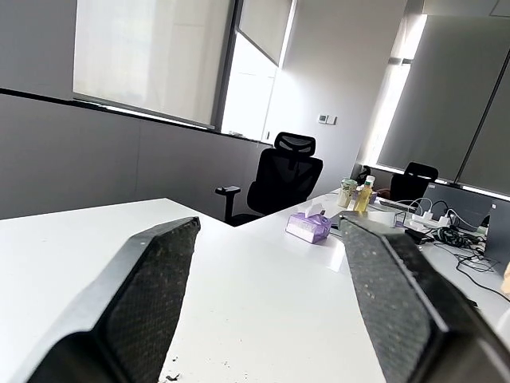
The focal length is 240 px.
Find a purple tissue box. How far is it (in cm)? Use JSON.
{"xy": [312, 229], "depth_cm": 68.7}
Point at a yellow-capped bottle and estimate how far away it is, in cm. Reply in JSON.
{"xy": [365, 193], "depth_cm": 117.9}
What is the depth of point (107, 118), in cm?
109.9
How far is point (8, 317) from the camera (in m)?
0.268
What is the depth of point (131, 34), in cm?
119.7
